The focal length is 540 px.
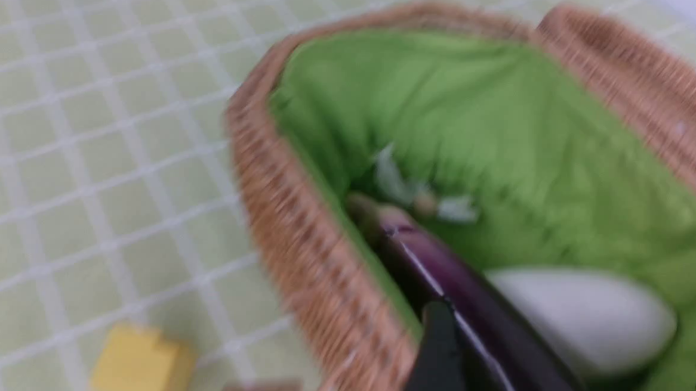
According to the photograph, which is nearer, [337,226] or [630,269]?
[337,226]

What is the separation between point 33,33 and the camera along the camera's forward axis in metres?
0.457

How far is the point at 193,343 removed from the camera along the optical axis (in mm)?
304

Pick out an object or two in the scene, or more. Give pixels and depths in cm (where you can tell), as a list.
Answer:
- white vegetable (575,320): 22.9 cm
- eggplant (456,297)

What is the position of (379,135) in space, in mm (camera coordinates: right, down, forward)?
(18, -34, 307)

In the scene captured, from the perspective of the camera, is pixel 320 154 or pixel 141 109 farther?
pixel 141 109

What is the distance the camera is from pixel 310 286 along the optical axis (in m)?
0.204

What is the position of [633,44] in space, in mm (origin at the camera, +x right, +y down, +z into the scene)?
(197, -105, 371)

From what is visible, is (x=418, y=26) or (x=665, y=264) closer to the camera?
(x=665, y=264)

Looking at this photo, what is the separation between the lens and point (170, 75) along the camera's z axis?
430mm

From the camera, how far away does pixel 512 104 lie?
0.280m

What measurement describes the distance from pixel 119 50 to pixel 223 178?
0.161 meters

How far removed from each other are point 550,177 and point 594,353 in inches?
3.78

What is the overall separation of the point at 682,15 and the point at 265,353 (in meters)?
0.472

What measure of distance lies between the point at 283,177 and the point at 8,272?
21.3 centimetres

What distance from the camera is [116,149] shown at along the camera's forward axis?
1.261ft

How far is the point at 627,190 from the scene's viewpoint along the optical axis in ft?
0.796

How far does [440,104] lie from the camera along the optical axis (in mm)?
294
